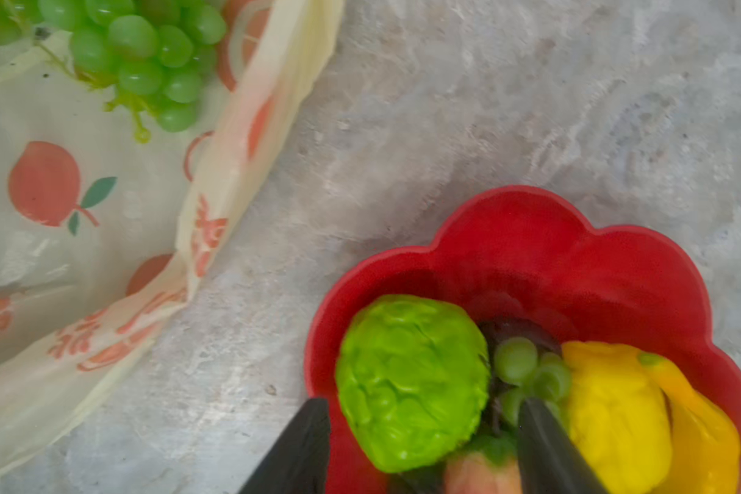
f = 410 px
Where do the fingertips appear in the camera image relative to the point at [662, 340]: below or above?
Below
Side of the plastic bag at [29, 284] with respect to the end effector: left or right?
Left
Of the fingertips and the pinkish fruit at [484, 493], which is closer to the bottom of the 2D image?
The pinkish fruit at [484, 493]
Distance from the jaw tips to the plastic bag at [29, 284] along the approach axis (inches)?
~4.3 in
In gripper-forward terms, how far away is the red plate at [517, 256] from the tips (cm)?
~13.7 cm
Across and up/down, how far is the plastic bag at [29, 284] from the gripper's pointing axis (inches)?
8.4 in left; 2.1 in down
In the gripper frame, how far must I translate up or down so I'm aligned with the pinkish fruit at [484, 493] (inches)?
4.1 in down
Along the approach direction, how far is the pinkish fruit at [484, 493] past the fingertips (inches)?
~1.7 in
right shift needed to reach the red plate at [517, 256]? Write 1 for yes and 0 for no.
1
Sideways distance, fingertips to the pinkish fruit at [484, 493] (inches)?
0.9 in right
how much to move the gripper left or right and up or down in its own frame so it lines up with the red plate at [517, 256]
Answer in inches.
2.0 in right; 2.1 in down
